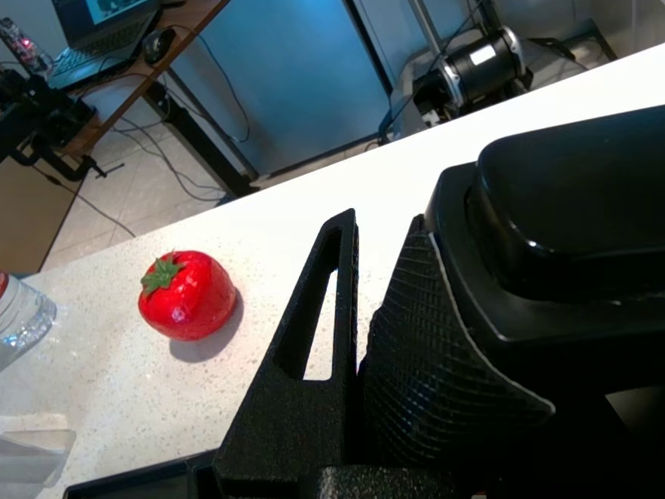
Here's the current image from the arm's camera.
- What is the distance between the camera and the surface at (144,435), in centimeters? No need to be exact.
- 41 centimeters.
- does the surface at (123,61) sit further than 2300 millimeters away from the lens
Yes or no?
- No.
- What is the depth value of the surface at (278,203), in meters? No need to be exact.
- 0.50 meters.
